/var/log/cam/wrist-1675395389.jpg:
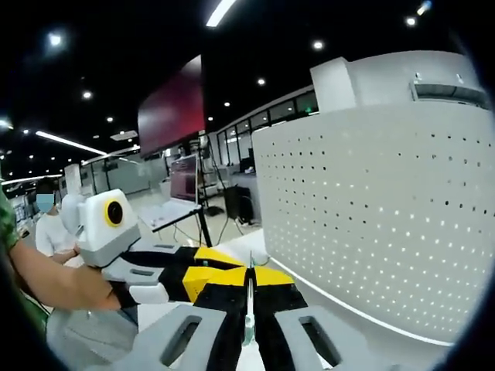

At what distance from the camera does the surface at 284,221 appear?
37.5 centimeters, roughly.
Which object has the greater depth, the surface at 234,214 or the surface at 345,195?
I'd go with the surface at 234,214.
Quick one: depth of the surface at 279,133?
About 32.0 centimeters from the camera.
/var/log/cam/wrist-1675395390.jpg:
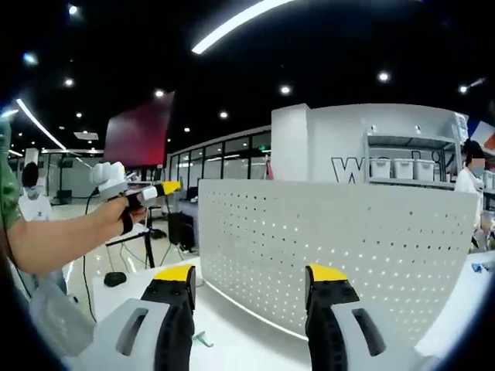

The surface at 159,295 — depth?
6.4 centimeters from the camera.
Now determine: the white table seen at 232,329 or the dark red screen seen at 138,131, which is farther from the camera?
The dark red screen is deeper.
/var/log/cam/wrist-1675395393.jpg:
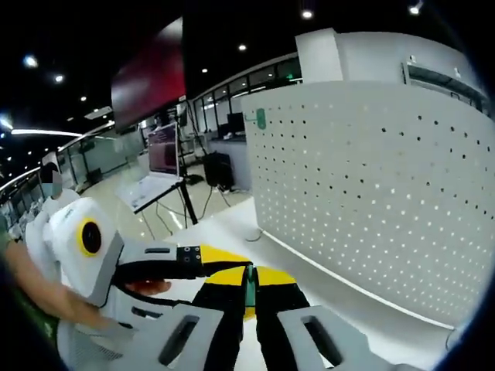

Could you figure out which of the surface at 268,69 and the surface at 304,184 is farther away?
That's the surface at 268,69.
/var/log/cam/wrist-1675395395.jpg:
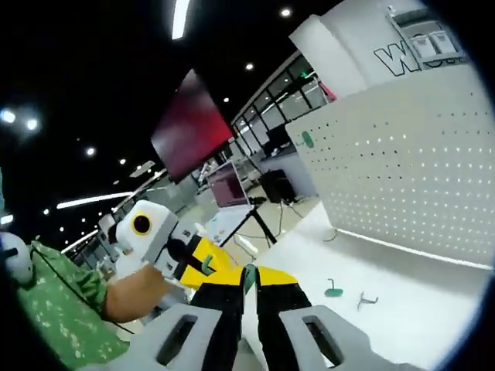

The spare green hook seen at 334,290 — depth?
It's roughly 29.4 centimeters from the lens.
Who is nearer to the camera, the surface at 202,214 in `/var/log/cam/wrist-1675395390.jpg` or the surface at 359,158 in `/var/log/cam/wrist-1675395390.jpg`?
Pretty sure it's the surface at 202,214 in `/var/log/cam/wrist-1675395390.jpg`.
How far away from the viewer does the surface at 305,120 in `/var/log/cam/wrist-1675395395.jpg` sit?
Estimated at 33.1 centimeters.
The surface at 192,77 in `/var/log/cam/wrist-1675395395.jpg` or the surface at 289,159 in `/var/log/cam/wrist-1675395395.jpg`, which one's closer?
It looks like the surface at 192,77 in `/var/log/cam/wrist-1675395395.jpg` is nearer.
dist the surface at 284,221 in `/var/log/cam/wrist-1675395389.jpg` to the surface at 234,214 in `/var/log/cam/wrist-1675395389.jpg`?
Around 246.8 centimeters.
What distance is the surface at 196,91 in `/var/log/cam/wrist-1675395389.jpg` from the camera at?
I'd estimate 50.7 centimeters.
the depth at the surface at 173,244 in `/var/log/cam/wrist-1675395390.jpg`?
Approximately 261.5 centimeters.
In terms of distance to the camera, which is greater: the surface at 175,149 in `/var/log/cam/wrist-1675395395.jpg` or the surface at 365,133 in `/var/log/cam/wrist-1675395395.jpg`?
The surface at 175,149 in `/var/log/cam/wrist-1675395395.jpg` is the farther one.
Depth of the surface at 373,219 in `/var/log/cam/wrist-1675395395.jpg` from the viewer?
Maybe 30.9 centimeters.
